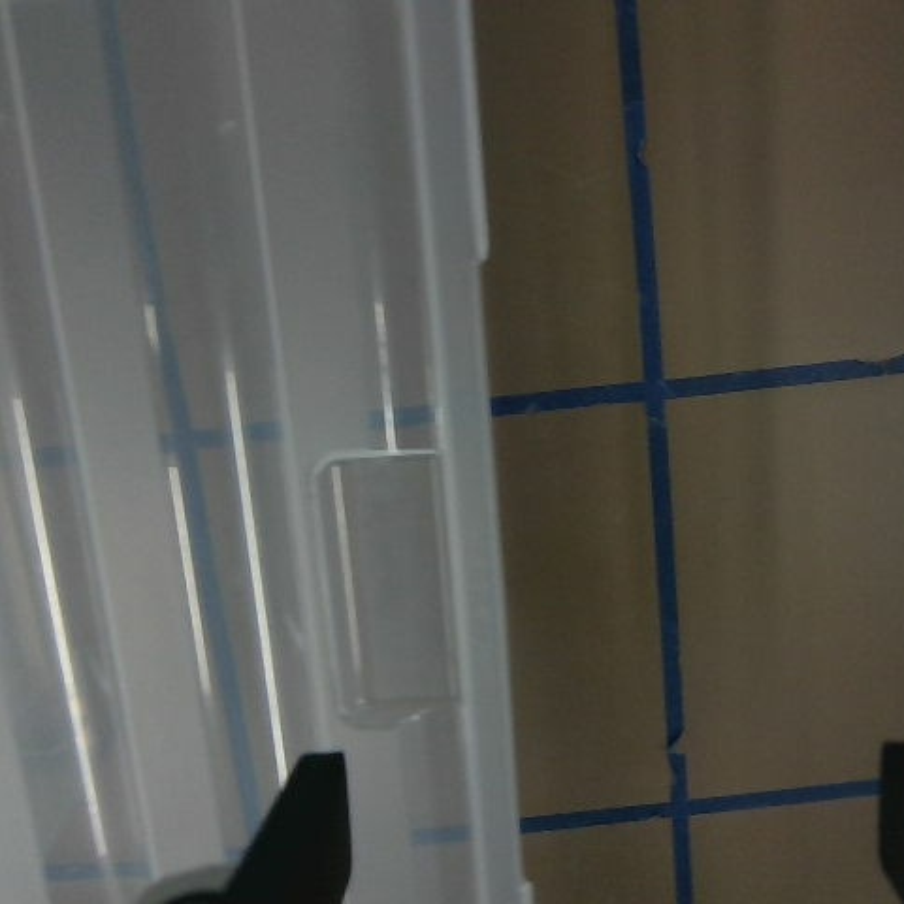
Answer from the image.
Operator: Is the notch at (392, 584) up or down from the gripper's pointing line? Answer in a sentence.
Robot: You'd move down.
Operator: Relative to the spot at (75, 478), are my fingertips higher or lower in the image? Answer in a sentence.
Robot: The fingertips are lower in the image.
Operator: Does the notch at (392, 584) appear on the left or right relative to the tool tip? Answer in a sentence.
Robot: That's left.
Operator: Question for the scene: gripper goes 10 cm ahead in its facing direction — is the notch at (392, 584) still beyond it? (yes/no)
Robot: Yes
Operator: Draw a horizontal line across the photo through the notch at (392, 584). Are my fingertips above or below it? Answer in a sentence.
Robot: In the photo, the fingertips are below the notch at (392, 584).
